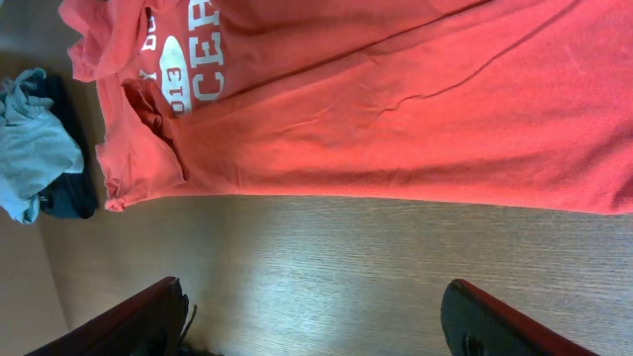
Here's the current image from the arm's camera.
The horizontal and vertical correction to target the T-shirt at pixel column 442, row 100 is 0.09 m to the right and 0.03 m up.
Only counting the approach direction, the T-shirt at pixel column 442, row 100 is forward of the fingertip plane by 0.16 m.
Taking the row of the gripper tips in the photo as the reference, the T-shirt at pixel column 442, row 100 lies above it.
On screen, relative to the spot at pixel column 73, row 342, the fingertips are higher.
